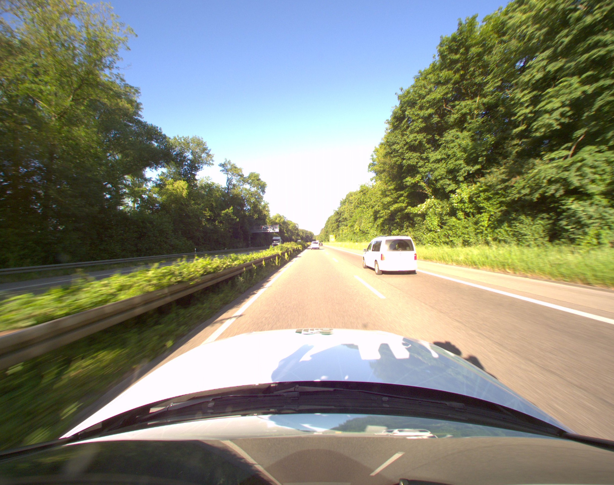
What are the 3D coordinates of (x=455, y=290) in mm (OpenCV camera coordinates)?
(4312, 1471, 6887)

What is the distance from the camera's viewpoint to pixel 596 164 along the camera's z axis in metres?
9.69

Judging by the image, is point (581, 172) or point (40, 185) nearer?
point (581, 172)

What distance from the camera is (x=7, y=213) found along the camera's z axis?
48.2 feet

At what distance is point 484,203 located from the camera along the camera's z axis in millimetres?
16286

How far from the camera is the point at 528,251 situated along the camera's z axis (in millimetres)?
11789

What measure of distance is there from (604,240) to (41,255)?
31.0m

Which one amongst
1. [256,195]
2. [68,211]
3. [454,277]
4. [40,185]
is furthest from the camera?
[256,195]

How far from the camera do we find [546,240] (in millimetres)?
12011

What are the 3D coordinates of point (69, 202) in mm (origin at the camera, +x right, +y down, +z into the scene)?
(-17916, -2849, 16983)

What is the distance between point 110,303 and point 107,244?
23608mm

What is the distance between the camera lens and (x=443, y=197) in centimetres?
2240

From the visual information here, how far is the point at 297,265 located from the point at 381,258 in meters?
6.57

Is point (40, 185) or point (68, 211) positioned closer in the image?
point (68, 211)

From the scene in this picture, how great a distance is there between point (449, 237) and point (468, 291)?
54.4ft

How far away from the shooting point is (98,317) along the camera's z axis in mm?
2942

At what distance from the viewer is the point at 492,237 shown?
15.8 m

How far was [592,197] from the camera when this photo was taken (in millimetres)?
10064

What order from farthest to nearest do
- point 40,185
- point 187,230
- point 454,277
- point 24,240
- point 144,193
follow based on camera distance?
point 144,193, point 187,230, point 40,185, point 24,240, point 454,277

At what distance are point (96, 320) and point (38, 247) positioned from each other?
20530 millimetres

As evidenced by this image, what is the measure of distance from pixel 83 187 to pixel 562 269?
2968 centimetres

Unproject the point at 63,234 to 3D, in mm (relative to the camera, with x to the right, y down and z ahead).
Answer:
(-18529, -486, 17191)
